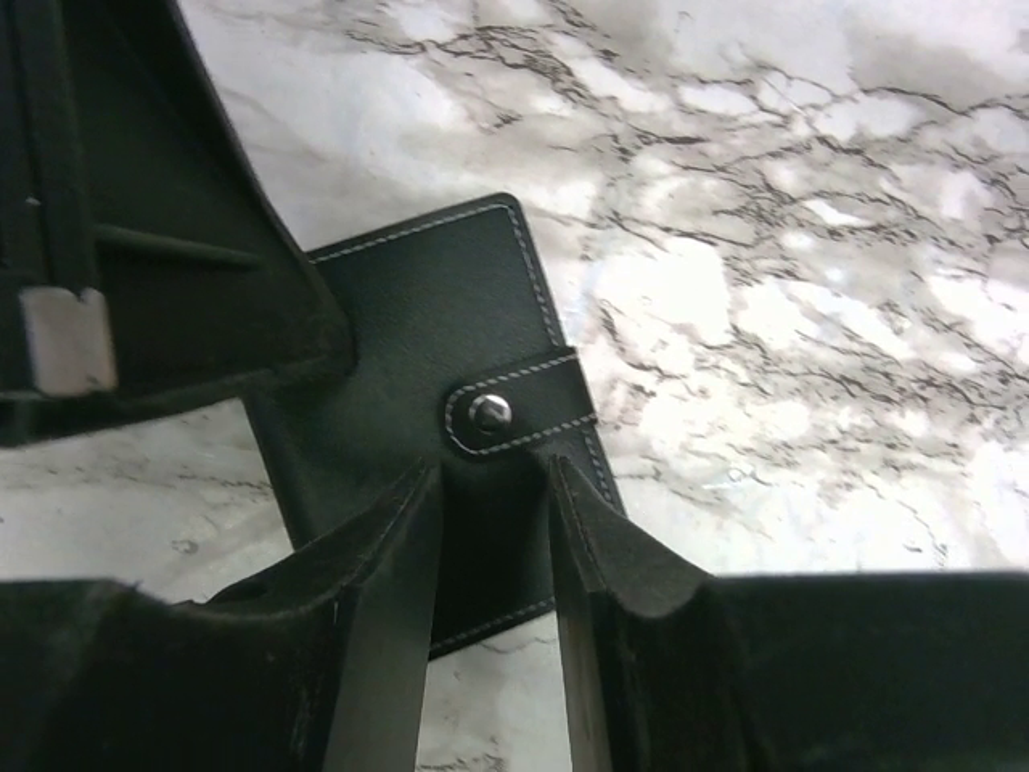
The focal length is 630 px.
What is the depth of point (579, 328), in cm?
17.9
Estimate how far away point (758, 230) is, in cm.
18.7
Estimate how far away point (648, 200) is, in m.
0.182
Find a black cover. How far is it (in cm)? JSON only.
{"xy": [444, 298], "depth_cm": 15.6}
